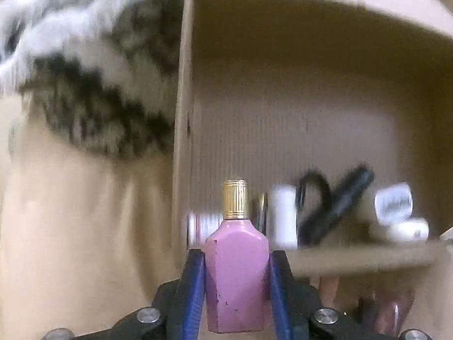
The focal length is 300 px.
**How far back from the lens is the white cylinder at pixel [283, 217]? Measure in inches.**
9.8

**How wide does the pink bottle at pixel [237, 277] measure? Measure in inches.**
1.0

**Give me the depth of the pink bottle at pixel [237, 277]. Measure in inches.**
4.3

